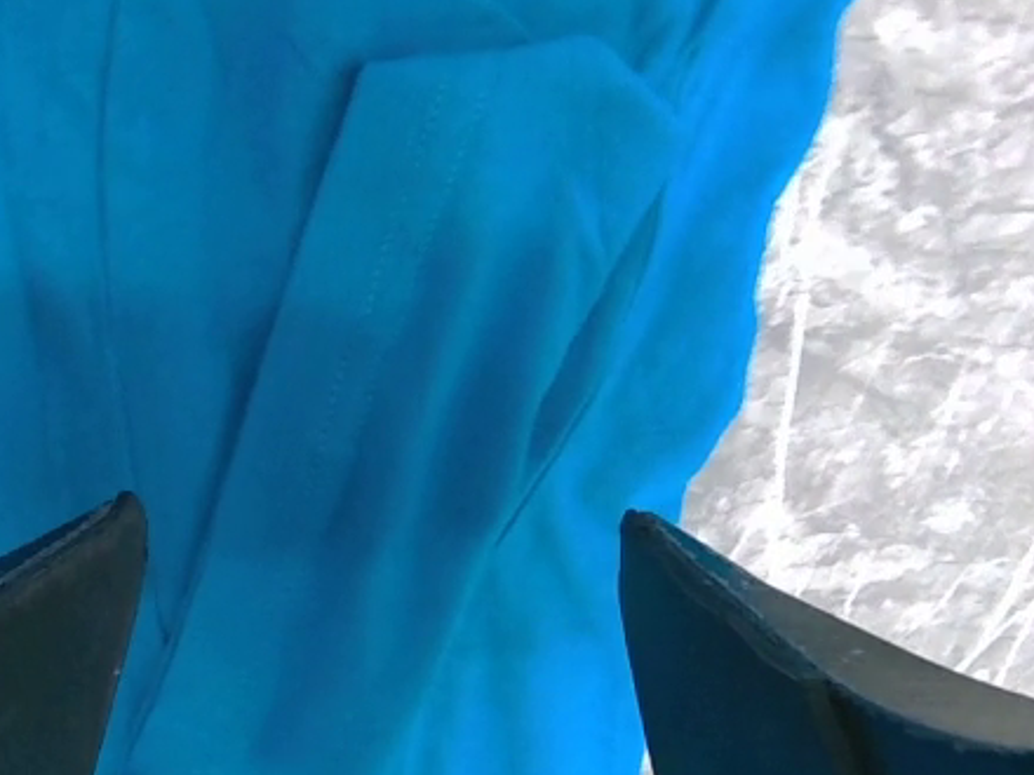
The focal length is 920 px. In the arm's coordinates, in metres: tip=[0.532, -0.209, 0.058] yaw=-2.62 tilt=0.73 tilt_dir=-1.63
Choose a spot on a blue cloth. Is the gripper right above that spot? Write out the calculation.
Blue cloth: pixel (306, 198)
Going straight down, the gripper lands at: (301, 455)
Error right in the picture ≈ 0.002 m
Error up in the picture ≈ 0.050 m
Picture right, in the arm's axes = (cos(yaw), sin(yaw)) = (cos(-2.62), sin(-2.62)) = (-0.867, -0.498)
Picture up, in the arm's axes = (-sin(yaw), cos(yaw)) = (0.498, -0.867)
Move = error right × picture right + error up × picture up = 0.002 × (-0.867, -0.498) + 0.050 × (0.498, -0.867) = (0.023, -0.044) m
Goal = tip + move = (0.532, -0.209) + (0.023, -0.044) = (0.555, -0.253) m
Length of the move = √(0.023² + (-0.044)²) = 0.050 m
Lined up (within 0.02 m)? 0.050 ≥ 0.02, so no
